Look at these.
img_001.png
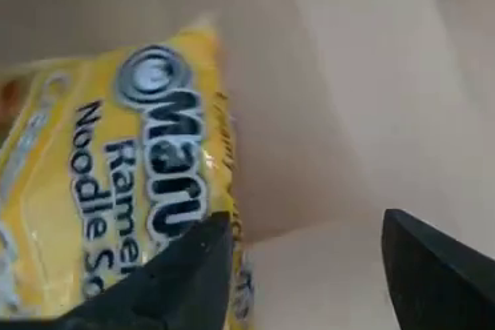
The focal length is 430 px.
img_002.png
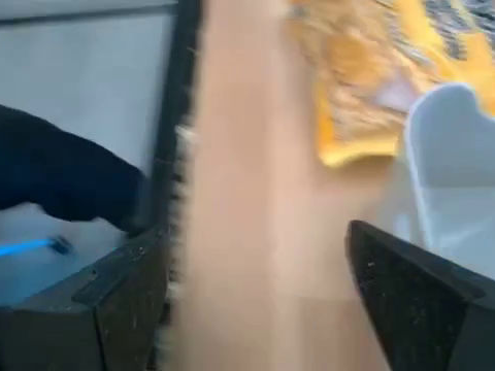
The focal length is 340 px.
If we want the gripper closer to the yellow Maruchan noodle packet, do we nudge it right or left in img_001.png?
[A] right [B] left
B
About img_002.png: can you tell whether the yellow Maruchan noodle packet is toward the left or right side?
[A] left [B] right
B
